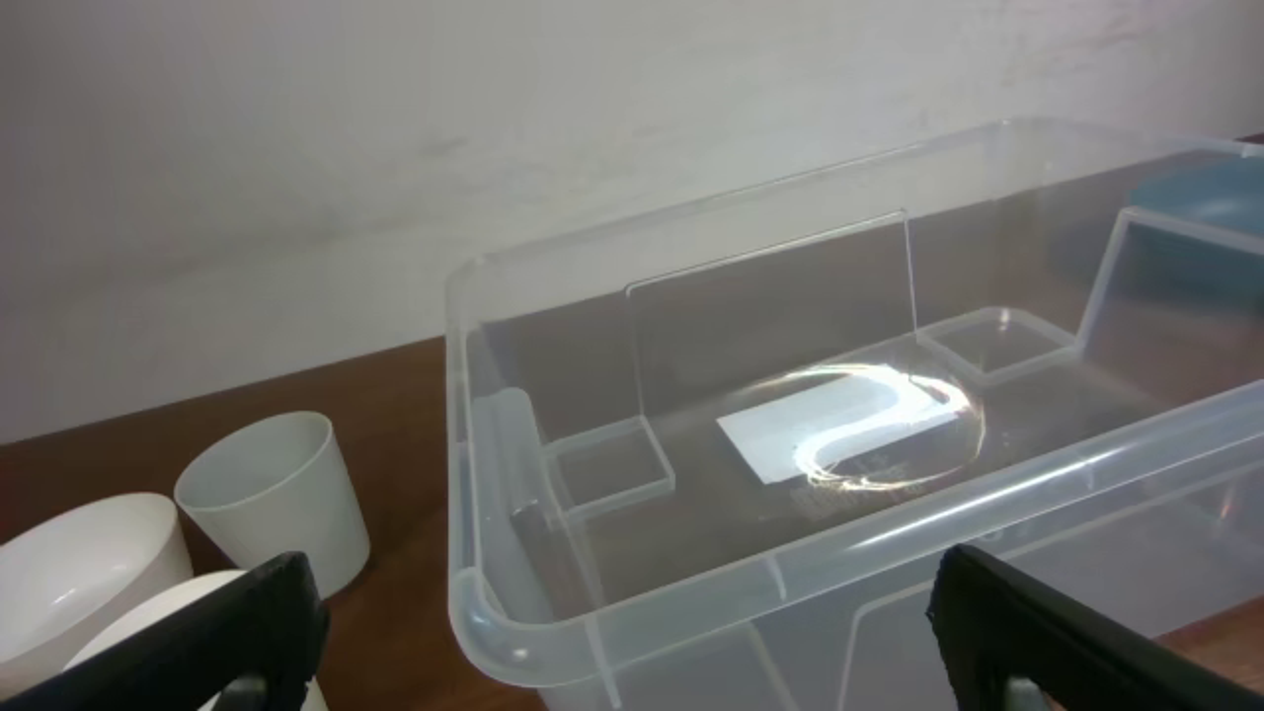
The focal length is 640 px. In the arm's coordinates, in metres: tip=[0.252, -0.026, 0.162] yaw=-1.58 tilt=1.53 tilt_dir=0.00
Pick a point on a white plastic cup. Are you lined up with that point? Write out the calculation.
White plastic cup: pixel (291, 492)
Where the gripper would land if it went straight down: below the picture
Gap right in the picture: about -0.182 m
Gap up in the picture: about 0.164 m
Picture right, in the arm's axes = (cos(yaw), sin(yaw)) = (cos(-1.58), sin(-1.58)) = (-0.009, -1.000)
Picture up, in the arm's axes = (-sin(yaw), cos(yaw)) = (1.000, -0.009)
Move = gap right * picture right + gap up * picture up = -0.182 * (-0.009, -1.000) + 0.164 * (1.000, -0.009) = (0.166, 0.181) m
New position = tip + move = (0.252, -0.026) + (0.166, 0.181) = (0.418, 0.155) m
Distance to move = sqrt(0.166^2 + 0.181^2) = 0.246 m
Lined up (within 0.02 m)? 0.246 >= 0.02, so no
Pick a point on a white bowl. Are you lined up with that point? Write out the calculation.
White bowl: pixel (99, 559)
Where the gripper would land if it went straight down: below the picture
Gap right in the picture: about -0.344 m
Gap up in the picture: about 0.199 m
Picture right, in the arm's axes = (cos(yaw), sin(yaw)) = (cos(-1.58), sin(-1.58)) = (-0.009, -1.000)
Picture up, in the arm's axes = (-sin(yaw), cos(yaw)) = (1.000, -0.009)
Move = gap right * picture right + gap up * picture up = -0.344 * (-0.009, -1.000) + 0.199 * (1.000, -0.009) = (0.202, 0.342) m
New position = tip + move = (0.252, -0.026) + (0.202, 0.342) = (0.454, 0.316) m
Distance to move = sqrt(0.202^2 + 0.342^2) = 0.397 m
Lined up (within 0.02 m)? 0.397 >= 0.02, so no
